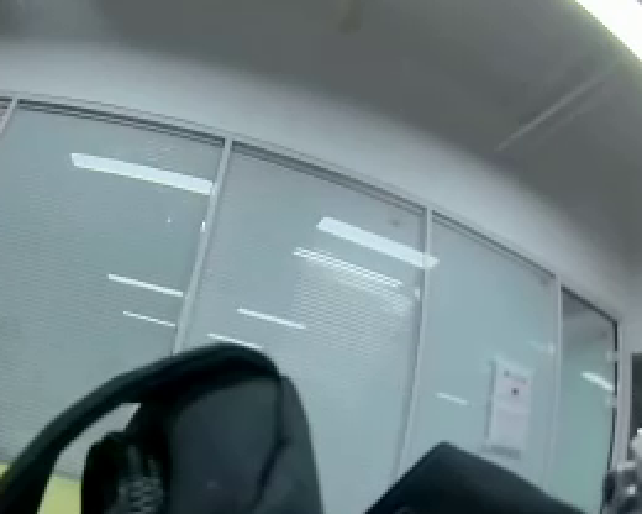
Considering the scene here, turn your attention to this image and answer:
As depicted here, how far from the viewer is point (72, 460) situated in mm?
1024

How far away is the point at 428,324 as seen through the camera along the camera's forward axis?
1965 mm

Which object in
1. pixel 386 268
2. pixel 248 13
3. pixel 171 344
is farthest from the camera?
pixel 248 13

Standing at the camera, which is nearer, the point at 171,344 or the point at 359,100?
the point at 171,344

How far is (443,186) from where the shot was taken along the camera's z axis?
7.761 feet

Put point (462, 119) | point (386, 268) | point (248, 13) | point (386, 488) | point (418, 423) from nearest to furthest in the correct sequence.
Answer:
point (386, 488) → point (418, 423) → point (386, 268) → point (248, 13) → point (462, 119)

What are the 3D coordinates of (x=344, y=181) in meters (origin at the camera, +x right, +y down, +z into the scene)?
(0.126, -0.388, 2.058)

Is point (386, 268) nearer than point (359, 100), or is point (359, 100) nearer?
point (386, 268)

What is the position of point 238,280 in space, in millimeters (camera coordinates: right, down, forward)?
(-348, 95, 1605)

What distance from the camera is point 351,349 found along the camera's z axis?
172.9 centimetres

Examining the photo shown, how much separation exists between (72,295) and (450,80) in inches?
113.37

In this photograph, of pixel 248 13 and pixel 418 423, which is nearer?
pixel 418 423

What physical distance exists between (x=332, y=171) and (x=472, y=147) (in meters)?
1.175

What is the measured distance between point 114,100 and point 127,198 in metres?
0.594

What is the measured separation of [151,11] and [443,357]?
2.538 metres

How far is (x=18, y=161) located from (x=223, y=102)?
3.529 feet

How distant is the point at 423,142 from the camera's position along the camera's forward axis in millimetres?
2439

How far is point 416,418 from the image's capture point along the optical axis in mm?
1754

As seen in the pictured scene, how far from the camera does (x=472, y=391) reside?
6.451 ft

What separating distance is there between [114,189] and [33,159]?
17.32 inches

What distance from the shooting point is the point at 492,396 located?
6.614 feet

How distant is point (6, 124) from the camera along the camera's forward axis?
1407 millimetres

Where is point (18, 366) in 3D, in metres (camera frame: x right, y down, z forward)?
(-1.139, 0.388, 1.063)
